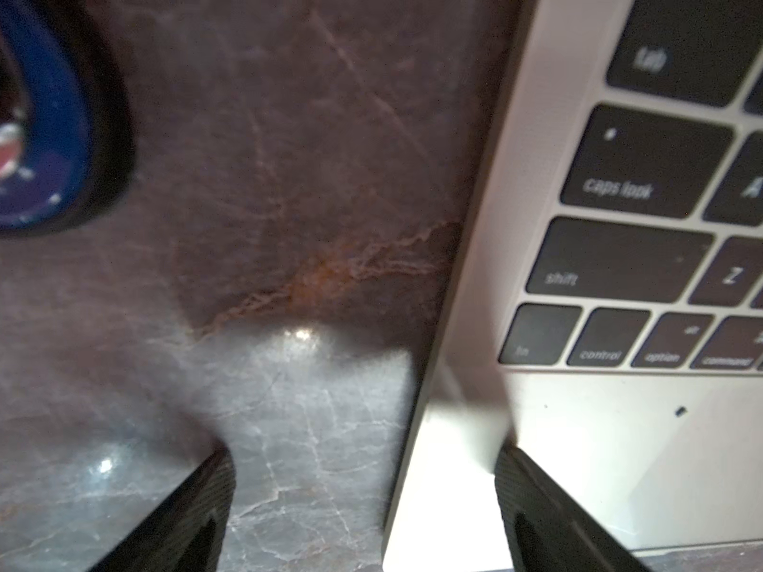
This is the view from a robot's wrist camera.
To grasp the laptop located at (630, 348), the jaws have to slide right.
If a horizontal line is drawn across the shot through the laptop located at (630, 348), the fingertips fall below it.
